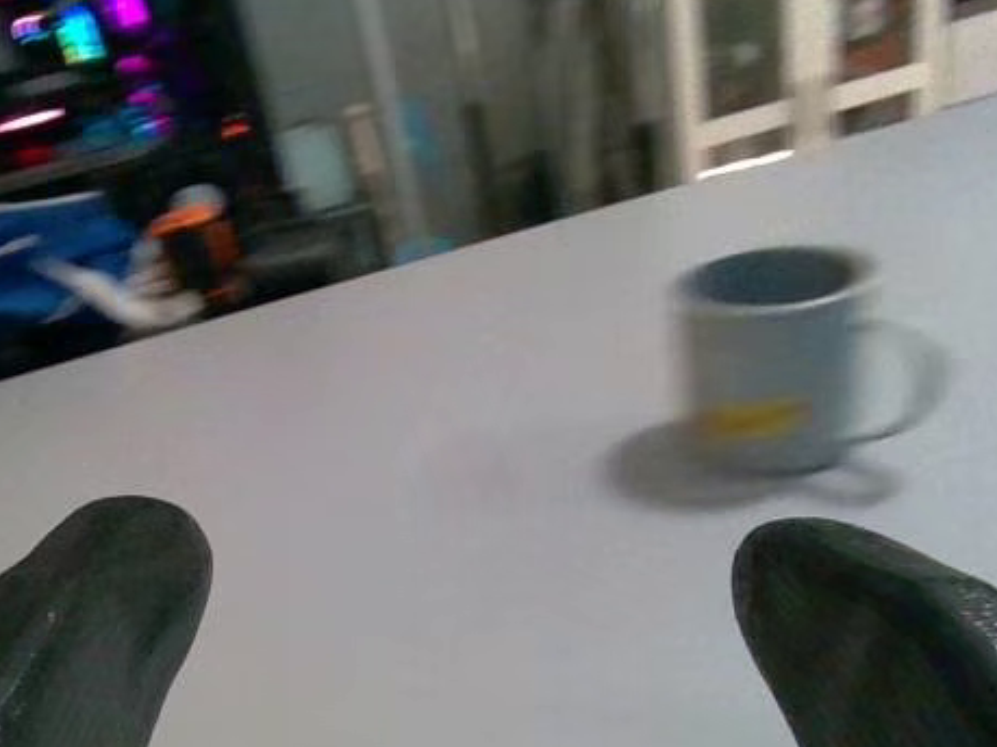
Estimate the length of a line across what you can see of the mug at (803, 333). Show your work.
Physical span: about 9.5 cm
Edges: (789, 245), (824, 466)
Apparent span = sqrt((824 - 789)^2 + (466 - 245)^2) = 224 px
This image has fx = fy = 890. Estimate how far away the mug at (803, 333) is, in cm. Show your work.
Depth = focal length * physical span / apparent span = 890 * 9.5 / 224 = 37.7 cm
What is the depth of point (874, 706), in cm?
7.8
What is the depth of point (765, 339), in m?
0.342
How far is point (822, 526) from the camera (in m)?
0.092
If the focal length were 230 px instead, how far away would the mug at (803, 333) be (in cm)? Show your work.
Depth = focal length * physical span / apparent span = 230 * 9.5 / 224 = 9.8 cm
